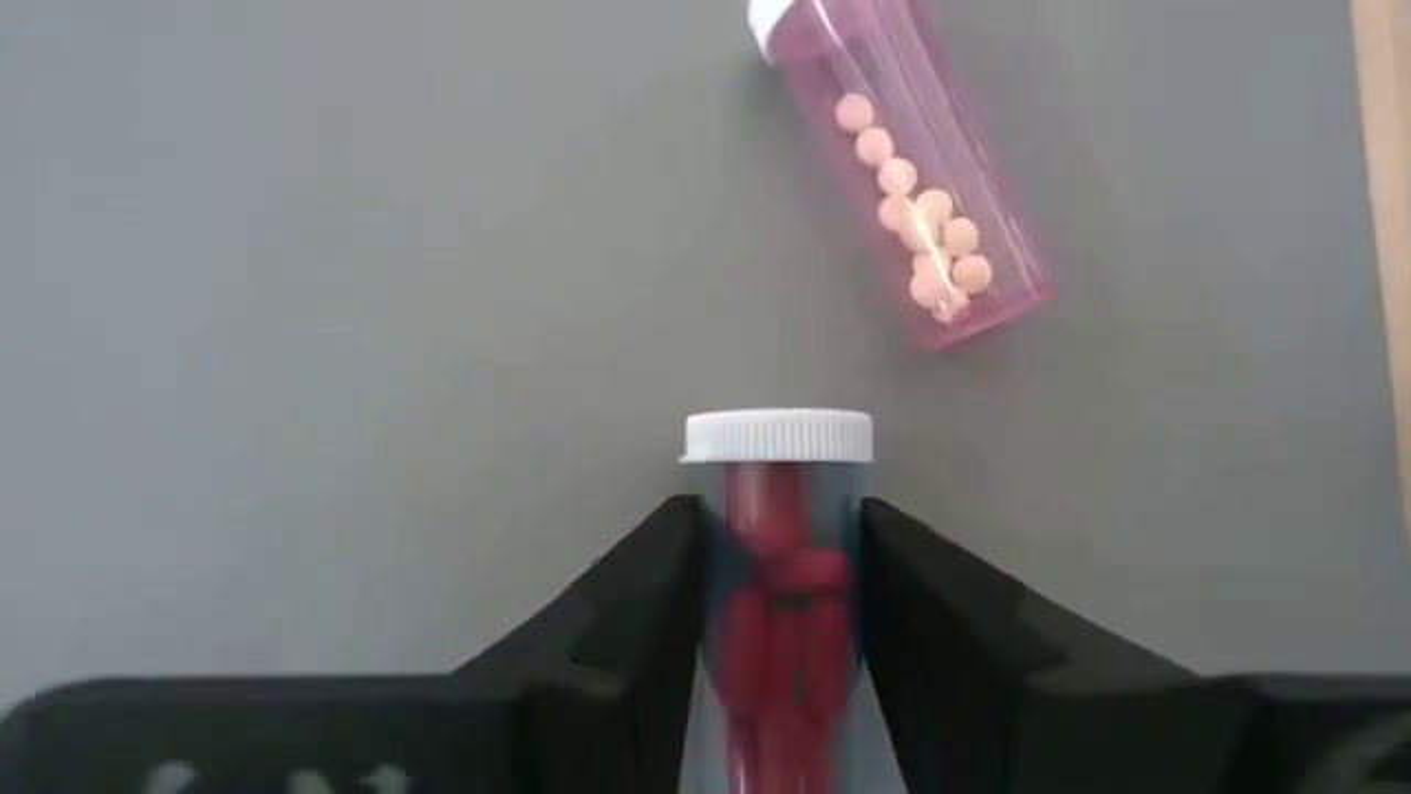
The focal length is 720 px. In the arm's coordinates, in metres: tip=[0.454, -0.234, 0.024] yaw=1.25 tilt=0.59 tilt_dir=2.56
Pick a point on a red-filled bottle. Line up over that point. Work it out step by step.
Red-filled bottle: at (777, 578)
Spot straight below the gripper: (777, 528)
Gap right in the image ≈ -0.005 m
Gap up in the image ≈ -0.008 m
Image right, in the arm's axes = (cos(yaw), sin(yaw)) = (cos(1.25), sin(1.25)) = (0.315, 0.949)
Image up, in the arm's axes = (-sin(yaw), cos(yaw)) = (-0.949, 0.315)
Move = gap right * image right + gap up * image up = -0.005 * (0.315, 0.949) + (-0.008) * (-0.949, 0.315) = (0.006, -0.007) m
Goal = tip + move = (0.454, -0.234) + (0.006, -0.007) = (0.460, -0.241) m
Length of the move = sqrt(0.006^2 + (-0.007)^2) = 0.009 m
Lined up already (within 0.02 m)? 0.009 < 0.02, so yes
